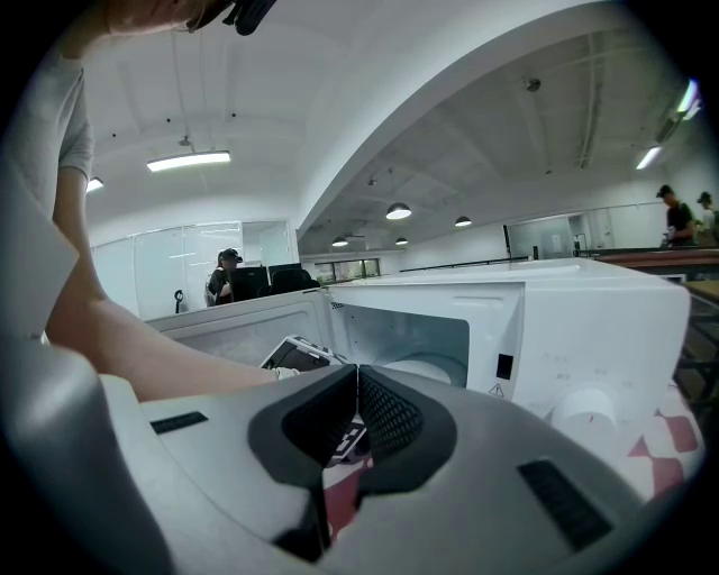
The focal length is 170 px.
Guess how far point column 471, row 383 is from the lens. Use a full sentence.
Point column 471, row 383 lies at roughly 12.9 centimeters from the camera.
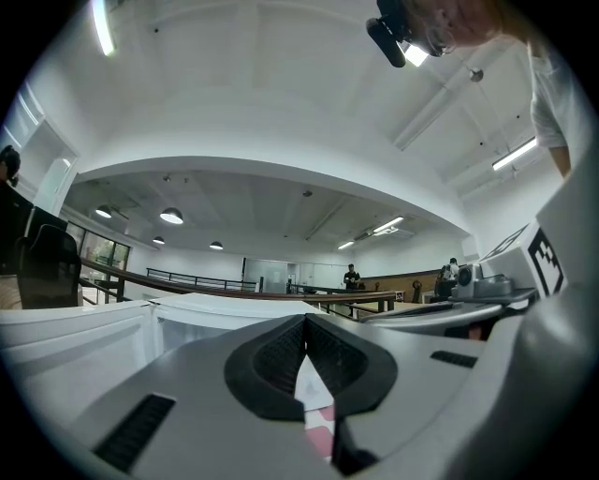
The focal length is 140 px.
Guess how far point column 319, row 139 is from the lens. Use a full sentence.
Point column 319, row 139 lies at roughly 150.3 centimeters from the camera.
